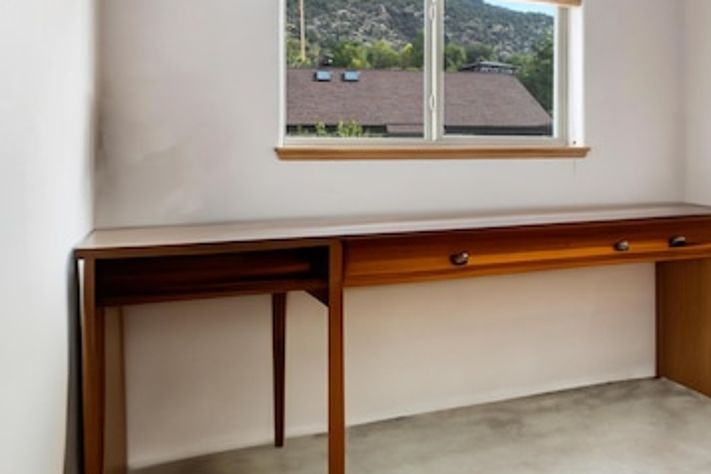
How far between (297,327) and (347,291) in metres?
0.22

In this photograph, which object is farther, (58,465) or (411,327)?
(411,327)

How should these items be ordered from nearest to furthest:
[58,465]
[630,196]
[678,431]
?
[58,465] → [678,431] → [630,196]

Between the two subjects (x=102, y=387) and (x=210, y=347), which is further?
(x=210, y=347)

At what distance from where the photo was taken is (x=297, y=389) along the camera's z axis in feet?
8.02

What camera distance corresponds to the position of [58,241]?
1.58 meters

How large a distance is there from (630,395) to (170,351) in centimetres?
185

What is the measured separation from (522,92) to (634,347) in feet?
4.21

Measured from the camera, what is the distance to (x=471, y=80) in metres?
2.64

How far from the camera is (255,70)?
231 centimetres

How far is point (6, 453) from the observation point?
46.3 inches

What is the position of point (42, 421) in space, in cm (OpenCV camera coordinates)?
(-62, 37, 142)

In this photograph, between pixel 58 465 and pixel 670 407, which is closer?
pixel 58 465

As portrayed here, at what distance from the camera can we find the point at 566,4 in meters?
2.60

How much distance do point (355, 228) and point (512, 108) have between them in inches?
42.2

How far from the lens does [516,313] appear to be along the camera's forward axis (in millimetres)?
2648

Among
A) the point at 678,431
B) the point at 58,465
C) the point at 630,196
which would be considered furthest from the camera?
the point at 630,196

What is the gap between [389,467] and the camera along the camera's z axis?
214cm

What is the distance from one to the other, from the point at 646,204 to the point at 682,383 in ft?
2.71

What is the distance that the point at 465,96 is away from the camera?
2629 mm

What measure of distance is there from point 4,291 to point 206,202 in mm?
1147

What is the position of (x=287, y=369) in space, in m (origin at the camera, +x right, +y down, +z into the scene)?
(-0.23, 0.49, 2.44)

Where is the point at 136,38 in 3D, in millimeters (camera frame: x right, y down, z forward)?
(-690, -644, 2203)
